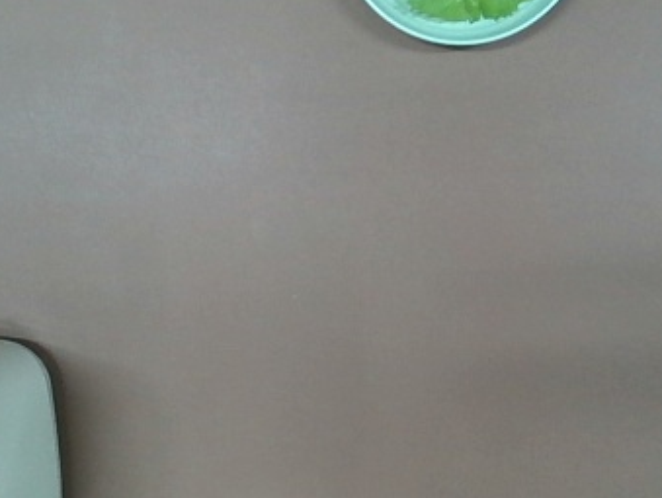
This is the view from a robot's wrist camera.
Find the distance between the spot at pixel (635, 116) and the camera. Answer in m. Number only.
0.599
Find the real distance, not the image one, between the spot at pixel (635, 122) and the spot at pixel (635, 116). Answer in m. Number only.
0.005
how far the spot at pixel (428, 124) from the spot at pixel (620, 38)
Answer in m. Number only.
0.163
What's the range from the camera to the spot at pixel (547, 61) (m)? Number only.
0.600
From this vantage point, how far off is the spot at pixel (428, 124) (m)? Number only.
0.612
